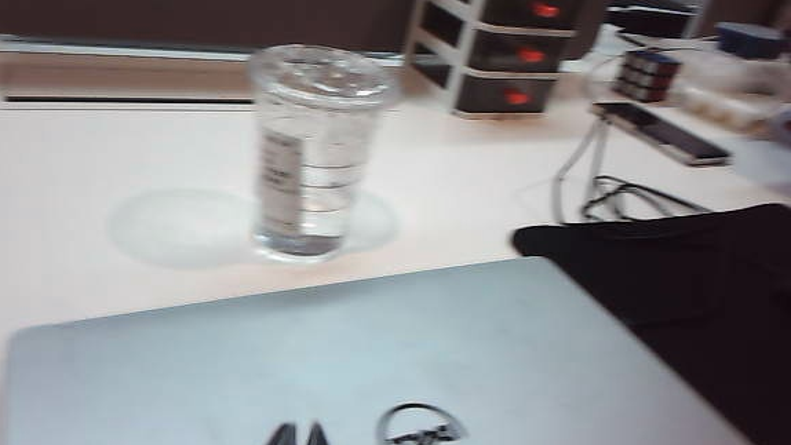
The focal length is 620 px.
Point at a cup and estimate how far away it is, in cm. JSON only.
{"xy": [313, 154], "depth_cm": 36.3}
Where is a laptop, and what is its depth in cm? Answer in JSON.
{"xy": [183, 404], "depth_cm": 26.6}
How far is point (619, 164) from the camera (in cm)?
66.4
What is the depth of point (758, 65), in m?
0.869
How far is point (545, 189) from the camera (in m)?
0.577
